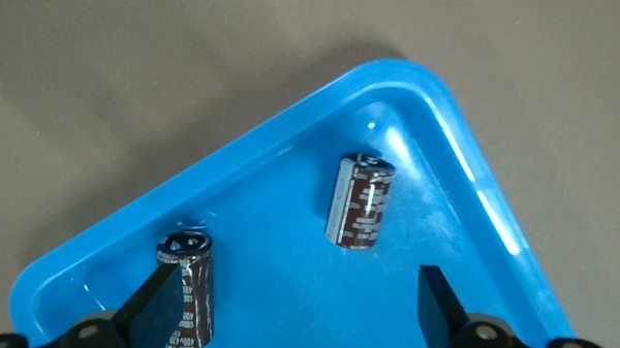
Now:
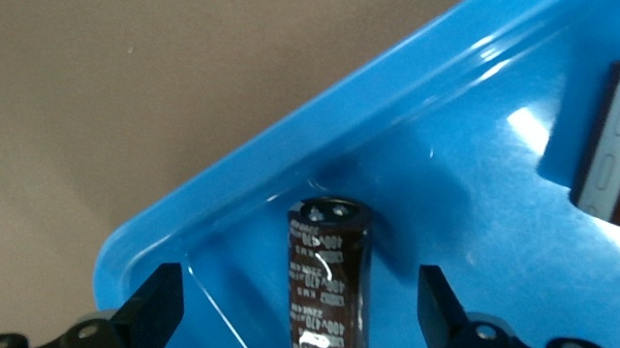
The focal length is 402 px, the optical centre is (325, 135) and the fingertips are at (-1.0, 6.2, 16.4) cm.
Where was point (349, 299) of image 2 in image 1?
[196, 297]
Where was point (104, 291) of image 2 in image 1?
[19, 309]
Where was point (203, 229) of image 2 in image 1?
[98, 257]
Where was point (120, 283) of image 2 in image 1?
[31, 302]
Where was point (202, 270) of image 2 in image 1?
[94, 285]
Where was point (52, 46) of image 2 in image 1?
out of view
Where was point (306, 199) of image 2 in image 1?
[170, 234]
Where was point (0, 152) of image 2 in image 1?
out of view
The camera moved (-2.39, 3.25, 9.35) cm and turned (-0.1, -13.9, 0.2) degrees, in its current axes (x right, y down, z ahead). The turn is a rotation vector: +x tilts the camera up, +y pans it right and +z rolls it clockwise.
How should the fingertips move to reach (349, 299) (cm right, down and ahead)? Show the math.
Match in image 1: (196, 297)
Lens distortion: small
Without the rotation = (196, 297) rotated by (0.1, 13.9, -0.2) degrees = (298, 289)
Disparity in x = 298 - 349 = -51 px
Pixels from centre = 298 - 325 = -27 px
Depth = (focal length × move right - pixels from centre × move ahead) / disparity = (402 × (-2.39) - (-27) × 9.35) / (-51) = (-960.78 - (-252.45)) / (-51) = -708.33 / (-51) = 13.9 cm
Right of the camera = (x - centre x) × depth / focal length = (349 - 325) × 13.9 / 402 = 0.8 cm
Down from the camera = (y - centre y) × depth / focal length = (299 - 135) × 13.9 / 402 = 5.7 cm
Offset = (right, down, depth) - fingertips = (0.8, 5.7, 13.9) - (-1.0, 6.2, 16.4) = (1.8, -0.5, -2.5) cm
Is that point where the fingertips would close? yes
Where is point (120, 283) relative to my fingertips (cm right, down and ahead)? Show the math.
Match in image 1: (31, 302)
Lens distortion: too large to triangulate
Estimated depth ≈ 14.5 cm
Right of the camera = (x - centre x) × depth / focal length = (120 - 325) × 14.5 / 402 = -7.4 cm
Down from the camera = (y - centre y) × depth / focal length = (283 - 135) × 14.5 / 402 = 5.3 cm
Offset = (right, down, depth) - fingertips = (-7.4, 5.3, 14.5) - (-1.0, 6.2, 16.4) = (-6.4, -0.9, -1.9) cm
Is that point where the fingertips would close? no
